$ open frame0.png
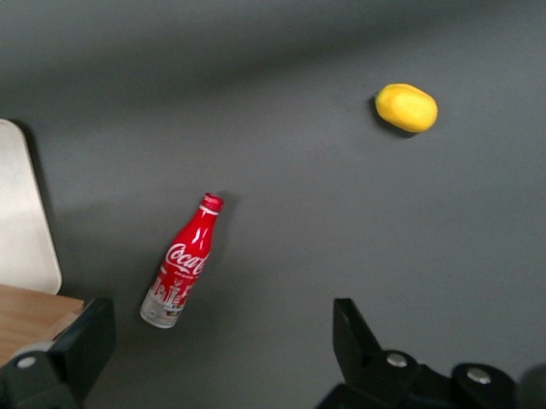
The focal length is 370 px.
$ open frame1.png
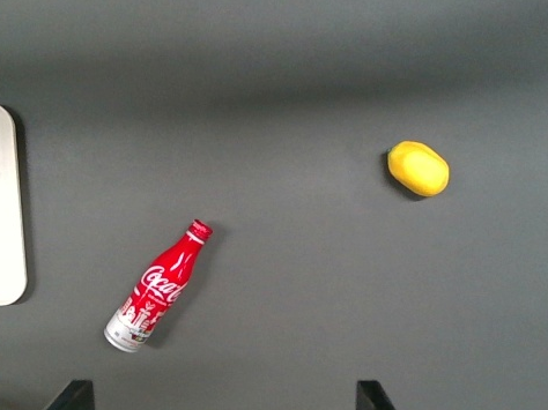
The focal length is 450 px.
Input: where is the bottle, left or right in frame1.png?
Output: left
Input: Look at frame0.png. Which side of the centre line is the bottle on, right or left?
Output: left
